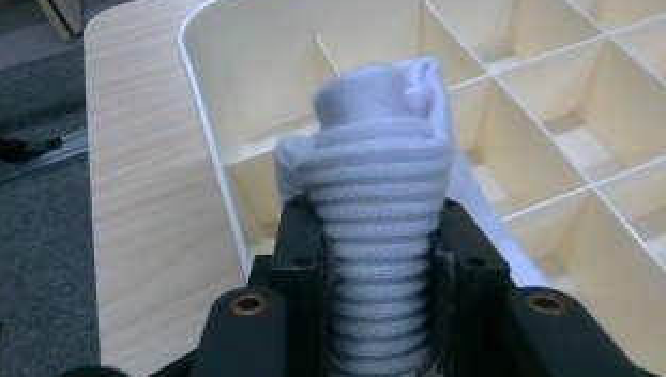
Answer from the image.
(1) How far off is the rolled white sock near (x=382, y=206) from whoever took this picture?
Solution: 8.8 cm
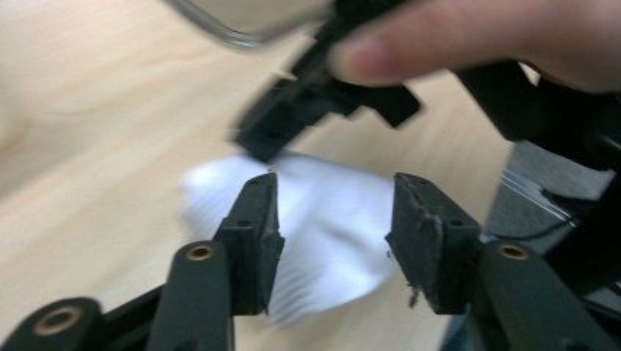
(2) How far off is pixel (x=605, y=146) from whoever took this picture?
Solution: 26.6 cm
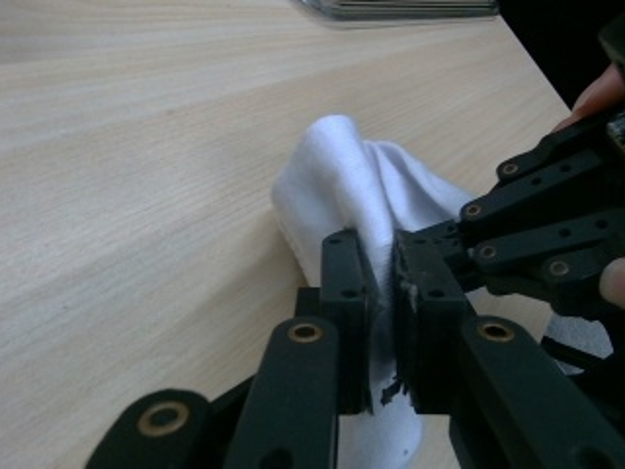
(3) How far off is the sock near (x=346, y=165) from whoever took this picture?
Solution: 10.9 cm
